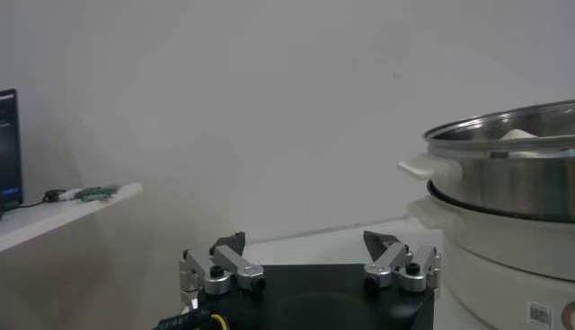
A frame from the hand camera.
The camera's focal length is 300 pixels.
Can you tell if the steamer near <512, 170> is closer to the camera than the surface at <362, 155>?

yes

Compared with the surface at <333, 177>, is the surface at <533, 232> farther from the camera?

no

Tell me the distance from the viewpoint to the surface at <96, 303>. (Unit: cm) Number only.

81.3

The surface at <48, 222> closer than 80 cm to the lens?

yes

Work out how far the surface at <66, 35> is from the camera's viewpoint. (Unit: cm) Number only.

70.3

